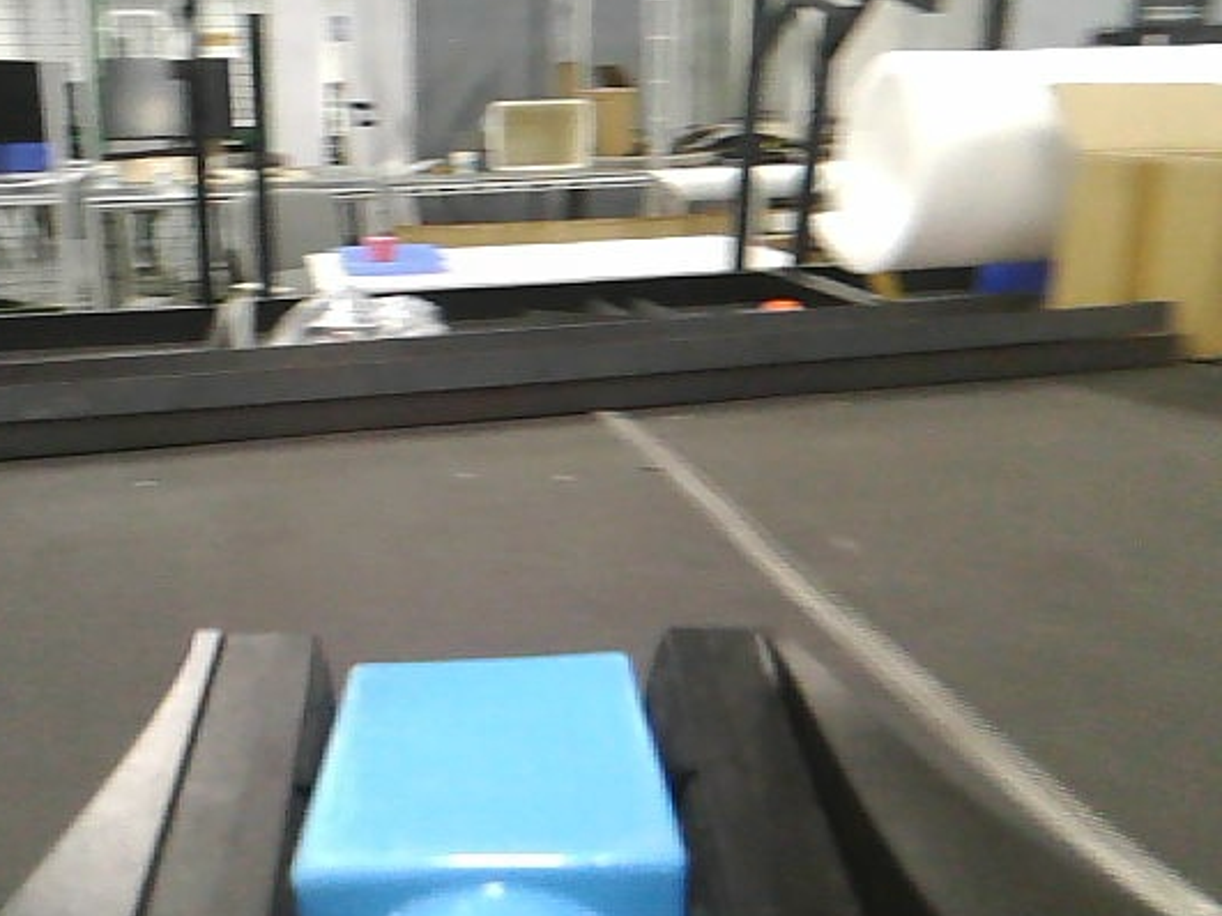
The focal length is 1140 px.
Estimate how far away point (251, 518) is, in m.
0.960
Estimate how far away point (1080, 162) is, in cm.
139.1
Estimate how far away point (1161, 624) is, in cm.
74.3
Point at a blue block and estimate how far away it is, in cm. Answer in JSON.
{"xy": [493, 850], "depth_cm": 8.3}
